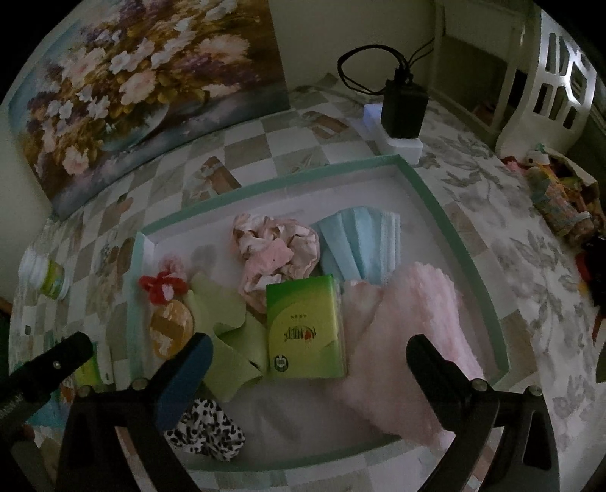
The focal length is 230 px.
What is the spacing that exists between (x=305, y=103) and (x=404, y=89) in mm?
219

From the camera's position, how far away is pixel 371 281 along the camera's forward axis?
0.536ft

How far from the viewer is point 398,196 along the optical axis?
0.220 meters

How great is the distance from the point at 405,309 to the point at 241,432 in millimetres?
138

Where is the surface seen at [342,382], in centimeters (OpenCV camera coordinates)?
(2.1, 7.1, 12.9)

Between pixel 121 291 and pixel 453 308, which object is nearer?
pixel 453 308

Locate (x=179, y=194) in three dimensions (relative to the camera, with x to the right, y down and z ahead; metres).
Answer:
(-0.167, -0.094, 0.261)

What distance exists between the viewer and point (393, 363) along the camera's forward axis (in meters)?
0.119

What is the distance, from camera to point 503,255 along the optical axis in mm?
185

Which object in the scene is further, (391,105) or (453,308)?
(391,105)

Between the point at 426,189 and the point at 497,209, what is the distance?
0.412ft

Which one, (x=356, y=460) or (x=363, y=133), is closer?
(x=356, y=460)

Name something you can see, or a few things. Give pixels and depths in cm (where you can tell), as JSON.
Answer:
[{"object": "pink fluffy towel", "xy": [409, 333]}, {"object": "green tissue pack", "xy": [303, 329], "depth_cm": 13.8}, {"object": "crumpled pink cloth", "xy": [273, 250], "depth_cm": 17.4}, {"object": "orange pouch", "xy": [171, 329], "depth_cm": 16.2}, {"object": "red bow", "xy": [162, 281], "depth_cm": 17.4}, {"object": "leopard-print scrunchie", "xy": [205, 428], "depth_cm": 11.4}]

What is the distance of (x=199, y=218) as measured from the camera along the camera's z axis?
0.221 meters

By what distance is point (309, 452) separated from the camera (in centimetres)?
13.2

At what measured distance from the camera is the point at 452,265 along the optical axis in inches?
7.01

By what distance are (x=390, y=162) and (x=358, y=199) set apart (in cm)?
5.6

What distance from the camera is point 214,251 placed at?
213 mm
